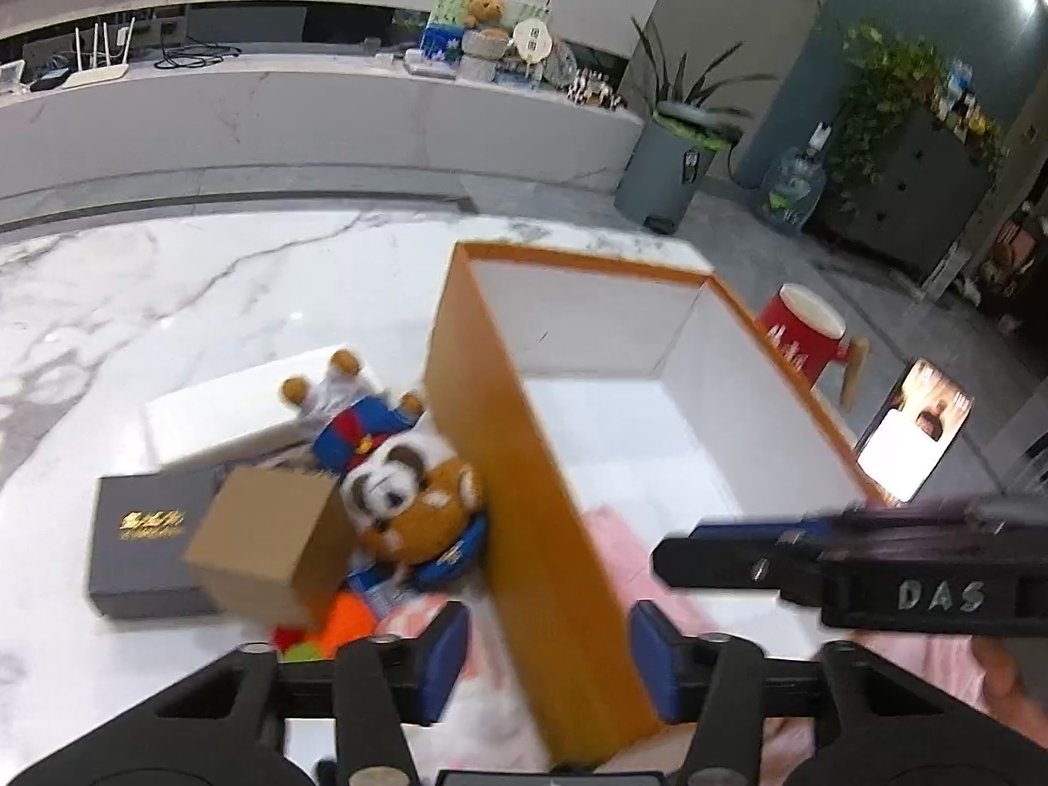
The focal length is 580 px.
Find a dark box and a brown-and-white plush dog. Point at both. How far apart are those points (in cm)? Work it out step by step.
Dark box: at (147, 516), depth ≈ 23.8 cm
Brown-and-white plush dog: at (414, 495), depth ≈ 27.0 cm
Offset in the image plane ≈ 13.8 cm
Depth offset = 27.0 − 23.8 = 3.2 cm
Distance = √(offset in the image plane² + depth offset²) = √(13.8² + 3.2²) = 14.2 cm
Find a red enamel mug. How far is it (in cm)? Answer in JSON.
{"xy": [808, 331], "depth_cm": 50.5}
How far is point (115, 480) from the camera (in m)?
0.243
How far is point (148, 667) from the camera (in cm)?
22.2
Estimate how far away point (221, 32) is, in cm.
113.8
